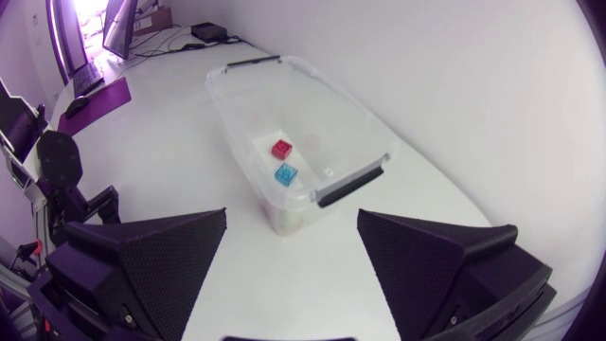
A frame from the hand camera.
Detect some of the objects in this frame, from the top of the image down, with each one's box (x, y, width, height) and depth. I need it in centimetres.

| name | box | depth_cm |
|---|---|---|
| brown cardboard box | [133, 7, 39, 29] | 150.2 |
| clear plastic bin | [206, 56, 192, 179] | 45.8 |
| red toy brick | [272, 139, 20, 21] | 44.0 |
| blue toy brick | [275, 163, 23, 24] | 40.1 |

